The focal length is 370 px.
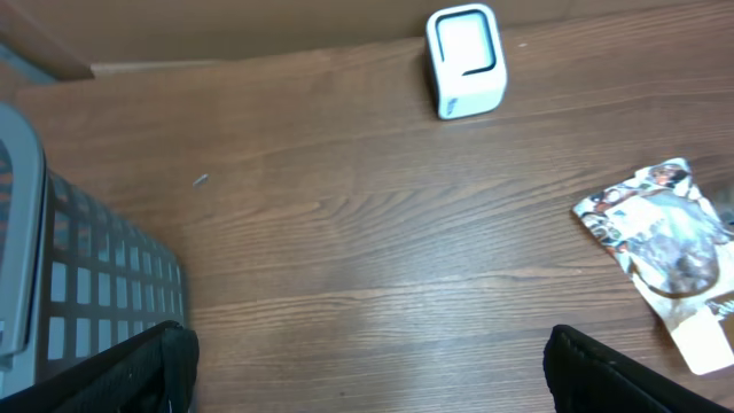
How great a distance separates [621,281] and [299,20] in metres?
0.570

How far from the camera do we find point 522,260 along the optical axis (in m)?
0.470

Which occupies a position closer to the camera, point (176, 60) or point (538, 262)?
point (538, 262)

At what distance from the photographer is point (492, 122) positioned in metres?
0.532

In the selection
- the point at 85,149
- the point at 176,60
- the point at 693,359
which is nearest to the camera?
the point at 693,359

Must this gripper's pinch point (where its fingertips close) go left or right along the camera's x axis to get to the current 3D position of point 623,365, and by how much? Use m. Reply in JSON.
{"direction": "right", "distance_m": 0.049}

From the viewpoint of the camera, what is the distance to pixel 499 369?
433 millimetres

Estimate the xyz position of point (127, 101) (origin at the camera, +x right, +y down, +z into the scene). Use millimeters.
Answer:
(-372, -164, 570)

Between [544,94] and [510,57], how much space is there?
7.8 cm

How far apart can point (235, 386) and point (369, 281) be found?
0.201 metres

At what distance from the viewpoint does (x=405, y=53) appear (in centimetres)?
57.6

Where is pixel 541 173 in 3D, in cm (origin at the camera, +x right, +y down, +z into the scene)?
(23.6, -4.6, 50.5)

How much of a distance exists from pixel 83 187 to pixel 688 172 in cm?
81.1

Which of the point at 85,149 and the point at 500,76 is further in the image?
the point at 85,149

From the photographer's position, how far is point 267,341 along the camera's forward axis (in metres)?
0.454

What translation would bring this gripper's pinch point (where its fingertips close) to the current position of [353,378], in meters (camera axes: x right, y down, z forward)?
(-0.016, 0.166, 0.342)

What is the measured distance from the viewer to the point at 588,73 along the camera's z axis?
55.1 centimetres

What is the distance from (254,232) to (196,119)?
0.203m

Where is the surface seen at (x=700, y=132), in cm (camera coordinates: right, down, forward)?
(46.2, -10.5, 51.4)

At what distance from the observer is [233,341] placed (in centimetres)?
45.6

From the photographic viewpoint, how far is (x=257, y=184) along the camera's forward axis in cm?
51.8

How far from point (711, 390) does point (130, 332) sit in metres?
0.606

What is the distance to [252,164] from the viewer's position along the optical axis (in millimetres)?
528

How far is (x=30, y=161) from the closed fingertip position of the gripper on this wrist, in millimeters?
248

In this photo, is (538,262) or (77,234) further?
(538,262)

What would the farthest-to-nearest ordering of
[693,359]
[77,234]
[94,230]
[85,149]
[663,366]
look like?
[85,149], [663,366], [693,359], [94,230], [77,234]

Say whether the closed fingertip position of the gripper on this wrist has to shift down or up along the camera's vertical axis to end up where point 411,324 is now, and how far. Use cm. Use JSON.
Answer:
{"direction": "down", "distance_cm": 10.7}
